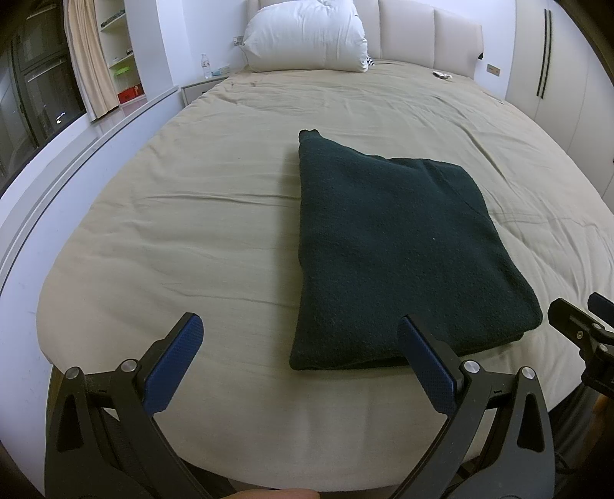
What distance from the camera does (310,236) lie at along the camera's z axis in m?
0.193

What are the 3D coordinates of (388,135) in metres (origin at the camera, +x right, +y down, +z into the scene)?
(0.152, -0.196, 0.358)

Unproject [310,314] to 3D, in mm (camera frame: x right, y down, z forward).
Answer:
(6, 44, 154)

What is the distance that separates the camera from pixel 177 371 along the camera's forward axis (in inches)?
2.95

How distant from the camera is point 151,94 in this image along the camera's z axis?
1.258 meters

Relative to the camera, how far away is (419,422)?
0.111m

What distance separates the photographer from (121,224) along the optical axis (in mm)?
251

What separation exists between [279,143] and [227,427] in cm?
35.9

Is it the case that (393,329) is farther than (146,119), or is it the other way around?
(146,119)

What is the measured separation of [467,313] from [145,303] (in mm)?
269

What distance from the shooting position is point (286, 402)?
13.0cm

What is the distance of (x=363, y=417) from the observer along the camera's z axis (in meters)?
0.120

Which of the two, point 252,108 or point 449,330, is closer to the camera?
point 449,330

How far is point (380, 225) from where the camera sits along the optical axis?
0.203 metres

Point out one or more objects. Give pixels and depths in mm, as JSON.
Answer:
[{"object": "dark green knitted garment", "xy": [399, 253], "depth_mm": 181}, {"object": "beige bedspread", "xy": [215, 215], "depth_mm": 244}]

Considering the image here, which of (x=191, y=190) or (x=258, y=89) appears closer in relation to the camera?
(x=191, y=190)

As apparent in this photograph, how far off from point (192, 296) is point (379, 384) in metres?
0.160

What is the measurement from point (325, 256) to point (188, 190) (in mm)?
210
